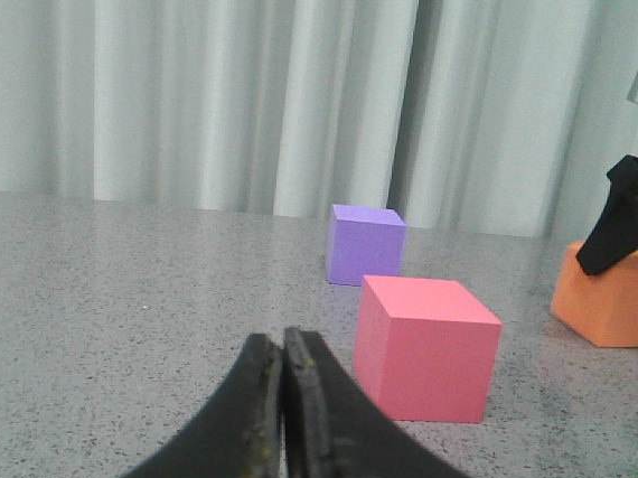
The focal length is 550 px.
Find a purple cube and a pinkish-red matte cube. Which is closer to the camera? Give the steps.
Purple cube: at (365, 245), depth ≈ 47.8 cm
Pinkish-red matte cube: at (428, 336), depth ≈ 28.4 cm
Depths: 28.4 < 47.8
Answer: pinkish-red matte cube
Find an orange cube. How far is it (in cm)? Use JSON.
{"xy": [597, 305], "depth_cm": 41.4}
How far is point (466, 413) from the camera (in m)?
0.300
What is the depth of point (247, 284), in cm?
46.6
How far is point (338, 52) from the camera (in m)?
0.680
